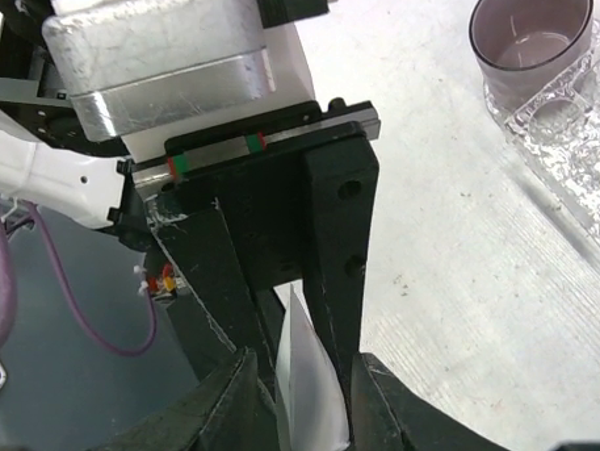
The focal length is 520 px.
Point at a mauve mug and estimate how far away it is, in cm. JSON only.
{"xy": [529, 28], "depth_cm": 44.9}
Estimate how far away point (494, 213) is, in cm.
46.9
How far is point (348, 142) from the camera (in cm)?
15.6
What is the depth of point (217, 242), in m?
0.161
